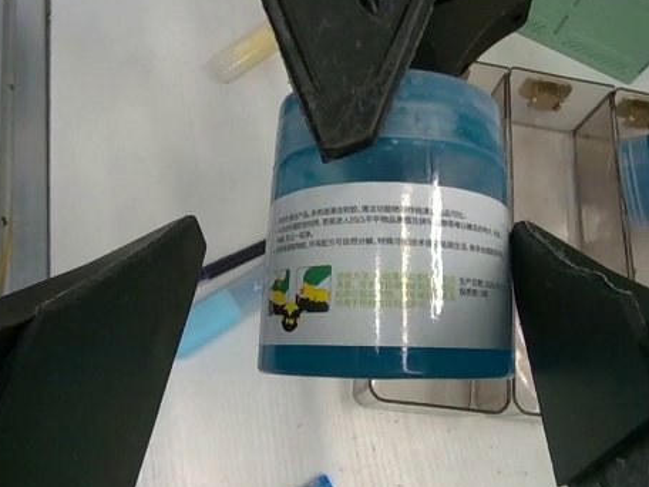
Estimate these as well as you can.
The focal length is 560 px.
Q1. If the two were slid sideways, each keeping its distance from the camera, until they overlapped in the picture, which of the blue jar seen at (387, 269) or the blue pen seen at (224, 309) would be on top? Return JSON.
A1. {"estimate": "the blue jar"}

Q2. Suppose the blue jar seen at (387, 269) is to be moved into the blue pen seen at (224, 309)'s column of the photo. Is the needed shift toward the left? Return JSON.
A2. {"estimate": "yes"}

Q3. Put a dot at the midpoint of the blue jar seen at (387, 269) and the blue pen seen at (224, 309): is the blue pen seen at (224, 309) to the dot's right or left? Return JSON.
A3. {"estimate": "left"}

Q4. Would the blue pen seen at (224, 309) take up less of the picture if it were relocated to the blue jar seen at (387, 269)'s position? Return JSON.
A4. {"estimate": "no"}

